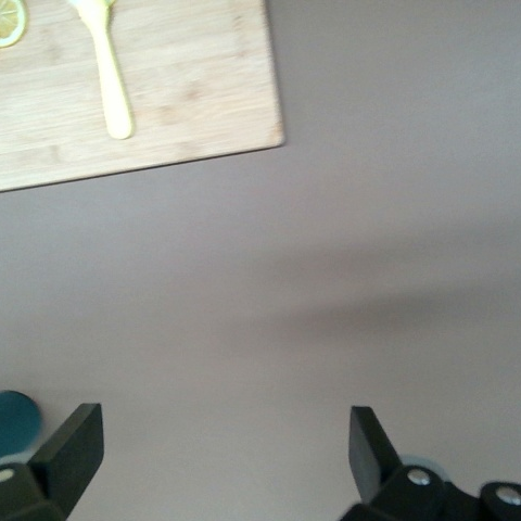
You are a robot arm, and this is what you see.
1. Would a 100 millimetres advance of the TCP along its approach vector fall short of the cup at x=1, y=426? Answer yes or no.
Yes
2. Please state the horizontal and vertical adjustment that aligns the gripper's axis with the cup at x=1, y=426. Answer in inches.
The gripper should go 10.2 inches left and 5.7 inches down.
